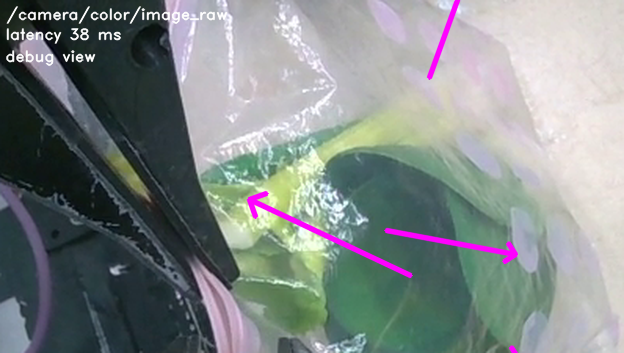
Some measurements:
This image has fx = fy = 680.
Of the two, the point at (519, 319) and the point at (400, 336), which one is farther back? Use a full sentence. Of the point at (519, 319) and the point at (400, 336), the camera is farther from the point at (519, 319).
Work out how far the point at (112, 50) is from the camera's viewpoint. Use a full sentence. Relative to the camera, the point at (112, 50) sits at a depth of 11.1 centimeters.
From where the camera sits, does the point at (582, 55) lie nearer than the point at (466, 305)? No.
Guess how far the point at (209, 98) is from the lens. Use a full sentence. The camera is separated from the point at (209, 98) by 20.4 centimeters.
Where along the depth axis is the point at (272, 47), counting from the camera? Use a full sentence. Along the camera's viewing axis, the point at (272, 47) is 22.1 centimeters out.
